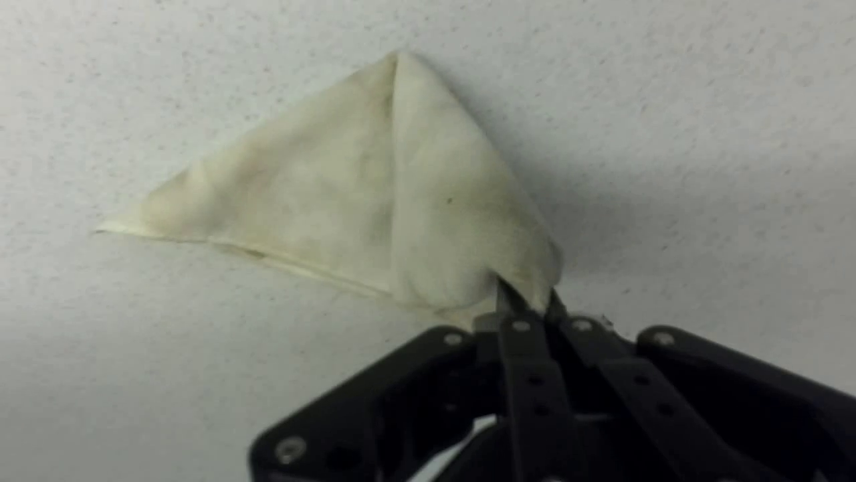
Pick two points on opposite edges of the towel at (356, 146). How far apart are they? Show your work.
Actual span ≈ 14.0 cm
Endpoints: (322, 279), (380, 59)
Span in pixels = √((380 − 322)² + (279 − 59)²) = 228 px
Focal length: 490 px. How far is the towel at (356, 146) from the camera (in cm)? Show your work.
Depth = focal length × actual span ÷ span in pixels = 490 × 14.0 ÷ 228 = 30.1 cm
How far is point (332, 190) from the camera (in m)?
0.291
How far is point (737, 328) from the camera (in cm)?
34.1
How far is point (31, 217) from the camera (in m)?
0.298
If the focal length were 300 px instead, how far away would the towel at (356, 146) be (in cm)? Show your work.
Depth = focal length × actual span ÷ span in pixels = 300 × 14.0 ÷ 228 = 18.4 cm
